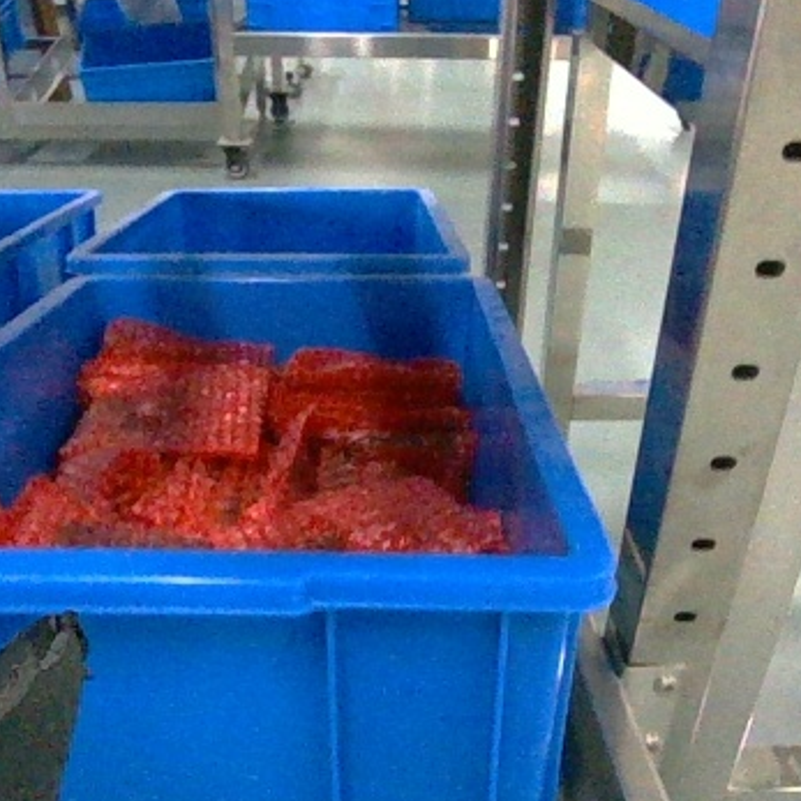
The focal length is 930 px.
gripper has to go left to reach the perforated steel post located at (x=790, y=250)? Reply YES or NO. NO.
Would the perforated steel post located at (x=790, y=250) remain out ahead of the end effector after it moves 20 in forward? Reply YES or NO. NO.
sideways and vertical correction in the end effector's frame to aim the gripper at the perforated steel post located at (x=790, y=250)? 6.5 in to the right / 2.3 in down.
